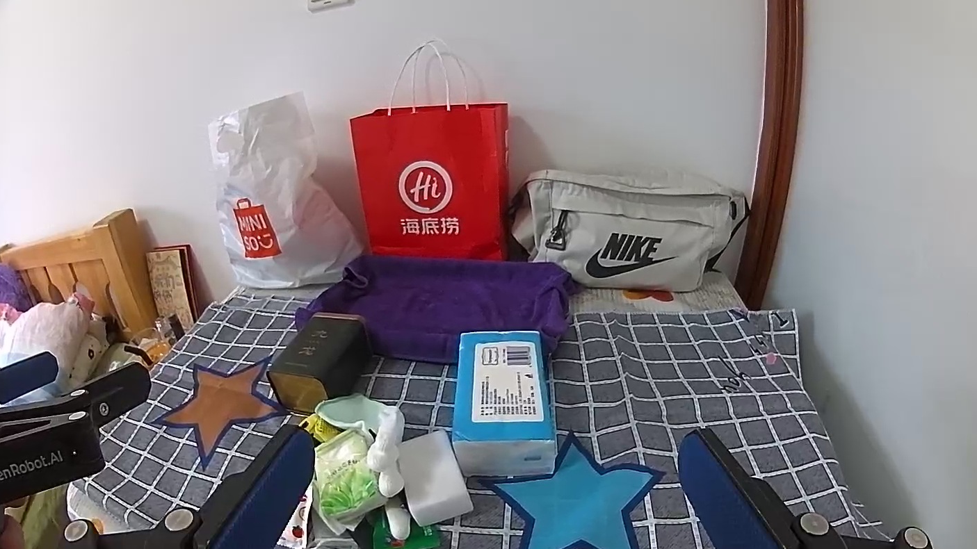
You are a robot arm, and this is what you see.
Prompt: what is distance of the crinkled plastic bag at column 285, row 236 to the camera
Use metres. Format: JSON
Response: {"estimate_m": 0.60}

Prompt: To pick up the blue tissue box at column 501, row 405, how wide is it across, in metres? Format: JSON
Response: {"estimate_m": 0.09}

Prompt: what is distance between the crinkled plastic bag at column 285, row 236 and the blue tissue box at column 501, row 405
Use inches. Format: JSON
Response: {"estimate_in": 18}

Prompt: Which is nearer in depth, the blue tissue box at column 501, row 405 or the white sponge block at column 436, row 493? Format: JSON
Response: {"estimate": "white sponge block"}

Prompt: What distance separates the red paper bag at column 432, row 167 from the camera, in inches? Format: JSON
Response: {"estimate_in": 24}

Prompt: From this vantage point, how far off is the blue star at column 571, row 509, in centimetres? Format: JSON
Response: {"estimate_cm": 34}

